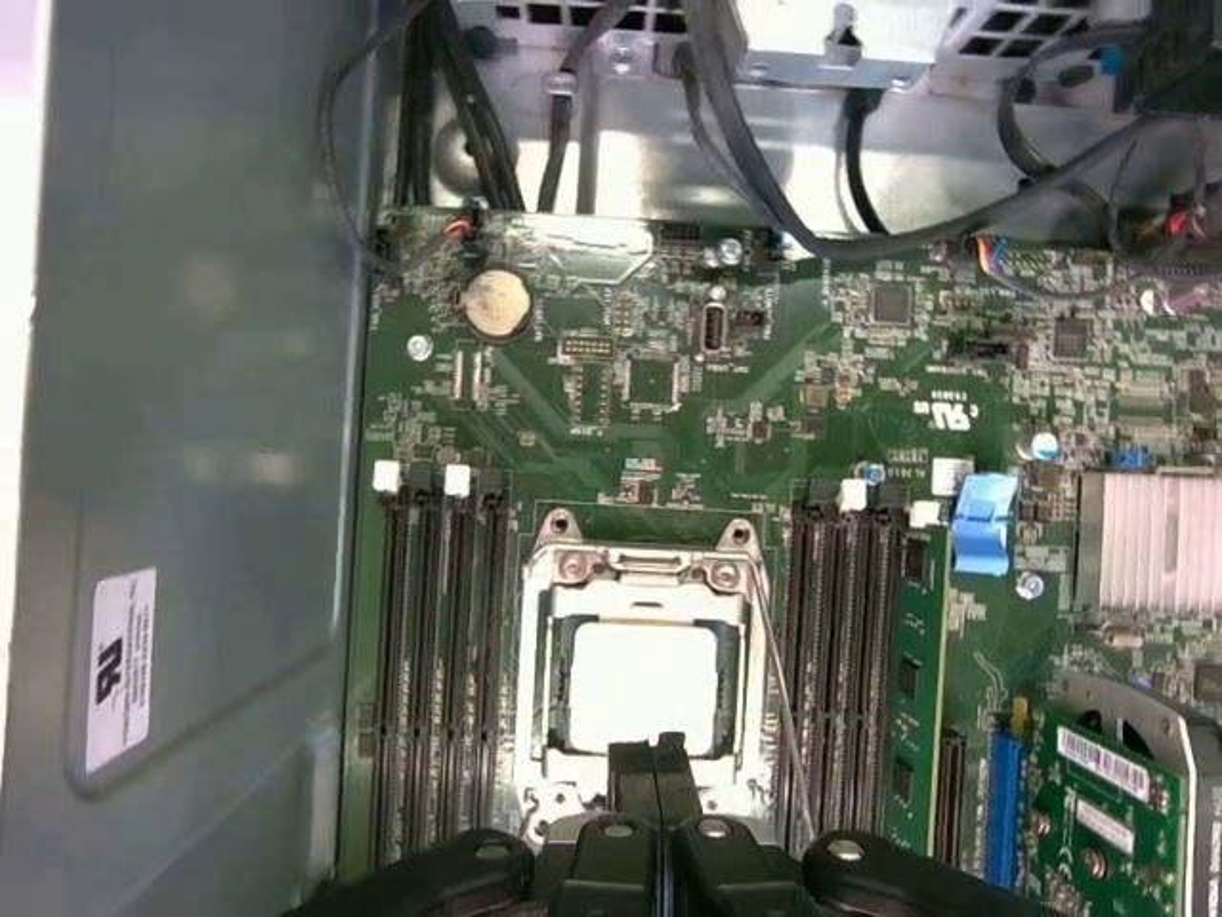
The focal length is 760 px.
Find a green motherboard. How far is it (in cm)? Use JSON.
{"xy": [663, 383], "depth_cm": 23.5}
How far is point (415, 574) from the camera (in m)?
0.232
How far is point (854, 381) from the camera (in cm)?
23.6
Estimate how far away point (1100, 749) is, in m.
0.191
